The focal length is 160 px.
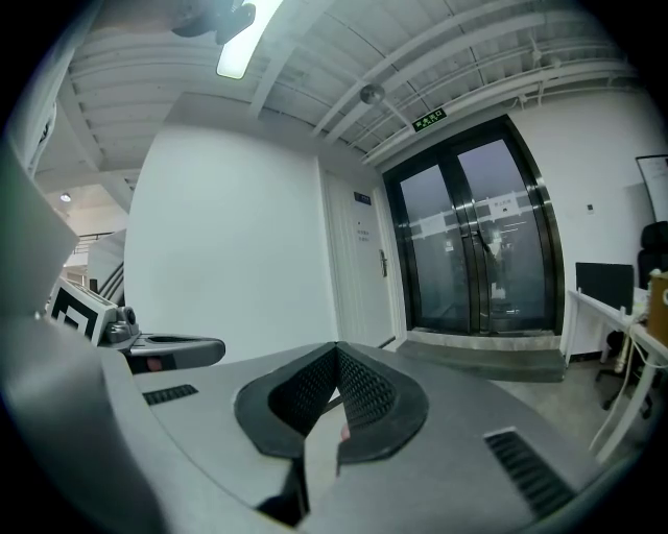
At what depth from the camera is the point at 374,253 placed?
1.811m

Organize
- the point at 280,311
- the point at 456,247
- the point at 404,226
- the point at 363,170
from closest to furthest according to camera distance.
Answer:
the point at 280,311 < the point at 456,247 < the point at 363,170 < the point at 404,226

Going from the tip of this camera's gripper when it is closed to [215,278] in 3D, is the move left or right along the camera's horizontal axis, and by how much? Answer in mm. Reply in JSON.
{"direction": "left", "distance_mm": 706}

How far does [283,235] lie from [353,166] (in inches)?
53.72

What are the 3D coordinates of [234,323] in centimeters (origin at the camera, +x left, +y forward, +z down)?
(62.1, 82.2, 34.5)

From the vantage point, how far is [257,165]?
100.4 cm

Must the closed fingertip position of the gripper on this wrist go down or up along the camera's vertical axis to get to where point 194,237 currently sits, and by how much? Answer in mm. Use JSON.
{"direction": "up", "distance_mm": 226}

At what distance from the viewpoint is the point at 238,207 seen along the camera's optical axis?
90.5 cm

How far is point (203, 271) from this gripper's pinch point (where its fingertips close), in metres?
0.997

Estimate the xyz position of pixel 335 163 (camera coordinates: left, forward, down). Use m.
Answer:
(0.016, 1.569, -1.161)

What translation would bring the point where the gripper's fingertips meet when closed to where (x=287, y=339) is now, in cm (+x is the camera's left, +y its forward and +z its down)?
(34.2, 91.8, 46.0)

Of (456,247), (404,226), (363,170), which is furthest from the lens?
(404,226)

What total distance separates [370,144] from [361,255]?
1.568 meters

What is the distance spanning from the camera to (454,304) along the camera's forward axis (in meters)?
1.637

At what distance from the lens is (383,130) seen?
157.0 centimetres

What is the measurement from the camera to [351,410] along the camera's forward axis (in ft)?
0.260

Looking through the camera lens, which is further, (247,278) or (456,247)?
(456,247)

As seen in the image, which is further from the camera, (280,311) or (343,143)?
(343,143)

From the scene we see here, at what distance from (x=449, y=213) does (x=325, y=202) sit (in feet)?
4.912

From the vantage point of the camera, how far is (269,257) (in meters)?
1.018

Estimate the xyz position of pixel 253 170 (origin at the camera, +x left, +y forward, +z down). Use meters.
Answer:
(0.624, 0.981, -0.719)

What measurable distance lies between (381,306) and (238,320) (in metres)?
1.483

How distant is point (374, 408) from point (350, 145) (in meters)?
2.366

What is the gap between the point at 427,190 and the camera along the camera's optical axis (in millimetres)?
1803

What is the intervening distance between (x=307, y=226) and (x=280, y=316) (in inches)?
28.44

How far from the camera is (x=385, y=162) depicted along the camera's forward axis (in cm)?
211.1

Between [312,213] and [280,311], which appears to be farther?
[312,213]
